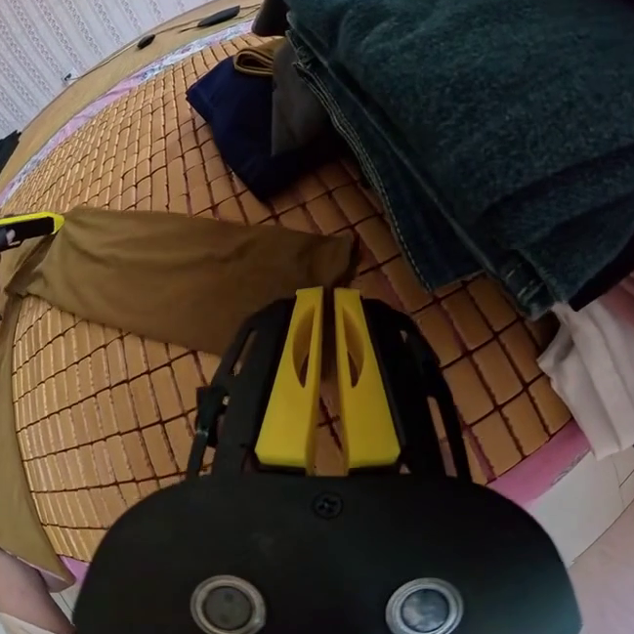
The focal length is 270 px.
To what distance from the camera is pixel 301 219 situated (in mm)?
208

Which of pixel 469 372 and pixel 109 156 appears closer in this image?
pixel 469 372

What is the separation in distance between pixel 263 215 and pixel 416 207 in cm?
15.1

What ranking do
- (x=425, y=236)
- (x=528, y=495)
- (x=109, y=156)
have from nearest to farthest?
1. (x=425, y=236)
2. (x=528, y=495)
3. (x=109, y=156)

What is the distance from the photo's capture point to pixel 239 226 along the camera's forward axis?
0.208 meters

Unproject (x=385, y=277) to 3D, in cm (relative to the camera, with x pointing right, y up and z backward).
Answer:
(4.7, 2.6, -18.4)

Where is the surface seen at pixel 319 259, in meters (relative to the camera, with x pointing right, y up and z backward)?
(0.002, 0.041, -0.191)

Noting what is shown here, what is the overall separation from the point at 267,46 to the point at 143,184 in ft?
0.697

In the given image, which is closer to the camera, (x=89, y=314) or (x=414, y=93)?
(x=414, y=93)

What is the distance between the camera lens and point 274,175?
0.199 meters

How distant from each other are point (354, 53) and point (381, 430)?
109 mm

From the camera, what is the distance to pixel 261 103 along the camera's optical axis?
20.2 centimetres

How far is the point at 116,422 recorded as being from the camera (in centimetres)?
18.8

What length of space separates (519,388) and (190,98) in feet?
1.413

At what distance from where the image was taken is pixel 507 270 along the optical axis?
0.072 meters

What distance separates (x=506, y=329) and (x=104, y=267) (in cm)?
35.1

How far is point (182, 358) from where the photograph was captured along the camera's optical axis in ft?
0.633

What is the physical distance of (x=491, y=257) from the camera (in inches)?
2.98

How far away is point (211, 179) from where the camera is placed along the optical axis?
242 mm

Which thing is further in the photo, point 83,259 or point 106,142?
point 106,142

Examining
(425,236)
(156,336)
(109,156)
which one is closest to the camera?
(425,236)

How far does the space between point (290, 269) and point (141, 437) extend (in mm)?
178

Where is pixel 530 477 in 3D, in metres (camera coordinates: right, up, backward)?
(0.140, -0.111, -0.132)
